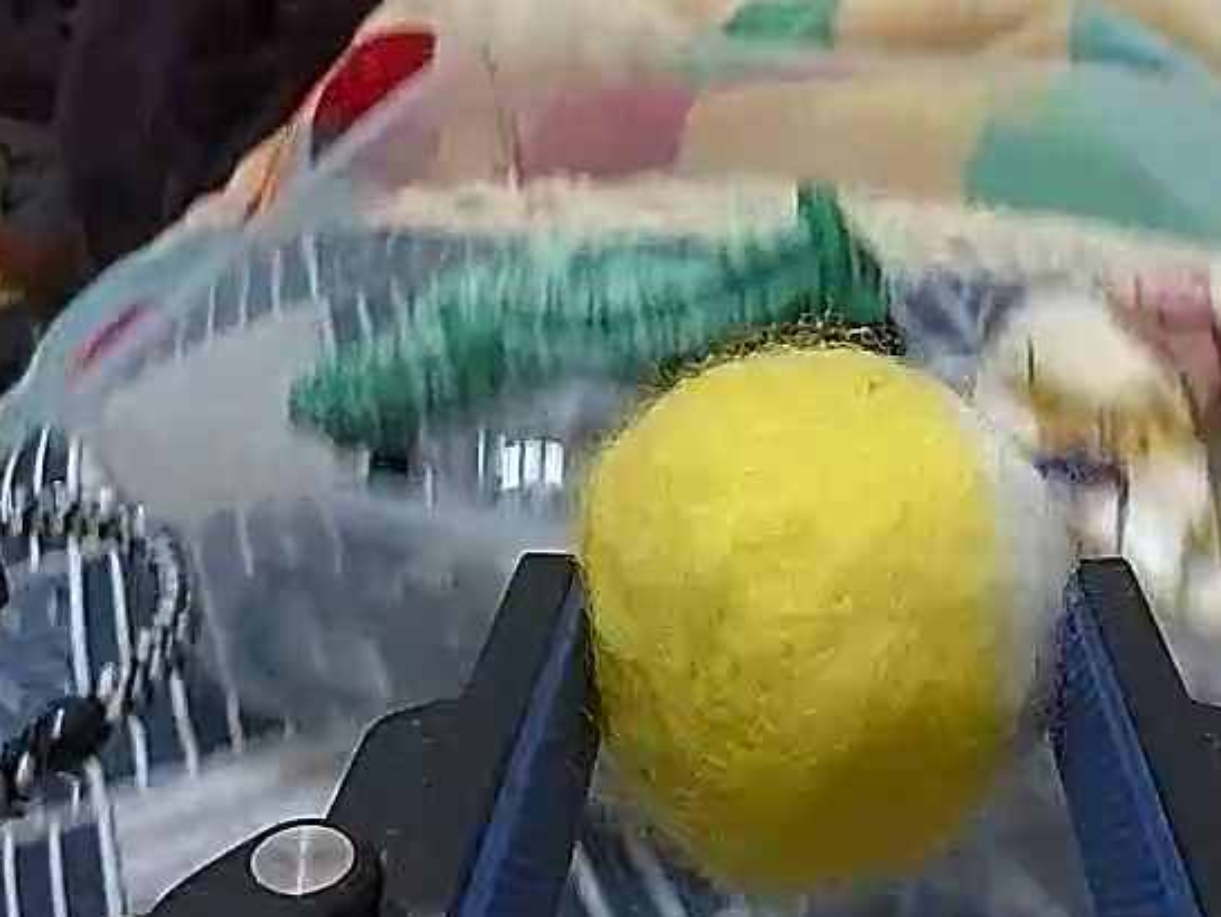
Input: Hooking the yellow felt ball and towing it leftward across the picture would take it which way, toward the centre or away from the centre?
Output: toward the centre
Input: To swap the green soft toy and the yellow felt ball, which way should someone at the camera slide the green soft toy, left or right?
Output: right
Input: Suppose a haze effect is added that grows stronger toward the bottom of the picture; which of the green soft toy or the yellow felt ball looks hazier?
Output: the yellow felt ball
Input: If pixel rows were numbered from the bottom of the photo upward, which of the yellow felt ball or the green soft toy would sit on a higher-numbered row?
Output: the green soft toy
